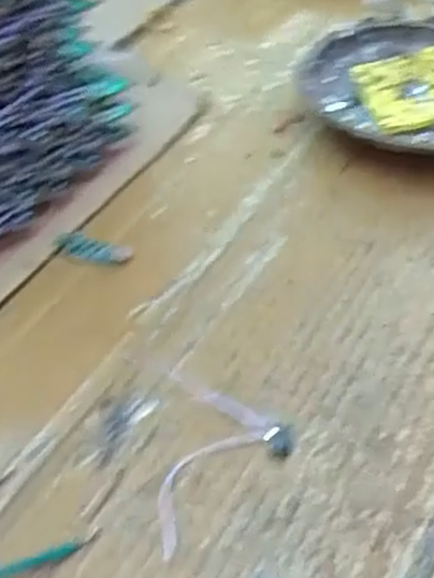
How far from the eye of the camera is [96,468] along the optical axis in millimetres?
324

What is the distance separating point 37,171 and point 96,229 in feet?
0.137

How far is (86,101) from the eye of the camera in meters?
0.403

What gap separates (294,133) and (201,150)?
0.056 metres

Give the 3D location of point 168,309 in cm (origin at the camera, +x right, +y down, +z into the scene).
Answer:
(-2.2, 0.9, 37.4)

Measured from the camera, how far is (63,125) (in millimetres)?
400

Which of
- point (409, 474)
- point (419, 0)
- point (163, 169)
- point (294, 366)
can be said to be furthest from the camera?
point (419, 0)

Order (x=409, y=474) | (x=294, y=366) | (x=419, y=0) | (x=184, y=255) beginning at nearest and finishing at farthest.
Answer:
(x=409, y=474) < (x=294, y=366) < (x=184, y=255) < (x=419, y=0)

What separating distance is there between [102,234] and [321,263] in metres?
0.113

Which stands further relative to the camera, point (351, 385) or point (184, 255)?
point (184, 255)

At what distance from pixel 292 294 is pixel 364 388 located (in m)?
0.060

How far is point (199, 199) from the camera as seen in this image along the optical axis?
420 millimetres

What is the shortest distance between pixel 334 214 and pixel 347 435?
12.9 cm

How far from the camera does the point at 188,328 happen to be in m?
0.368

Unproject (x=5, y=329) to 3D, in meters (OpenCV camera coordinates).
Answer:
(-0.095, 0.017, 0.371)

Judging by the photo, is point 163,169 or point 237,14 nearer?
point 163,169

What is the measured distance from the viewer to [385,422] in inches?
12.72

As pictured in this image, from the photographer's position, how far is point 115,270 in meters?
0.390

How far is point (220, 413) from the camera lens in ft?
1.091

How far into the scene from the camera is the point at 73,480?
32.2cm

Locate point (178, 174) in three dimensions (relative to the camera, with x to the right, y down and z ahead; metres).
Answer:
(-0.021, -0.065, 0.436)

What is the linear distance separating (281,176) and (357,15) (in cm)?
18.3

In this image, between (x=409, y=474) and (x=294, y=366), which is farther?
(x=294, y=366)
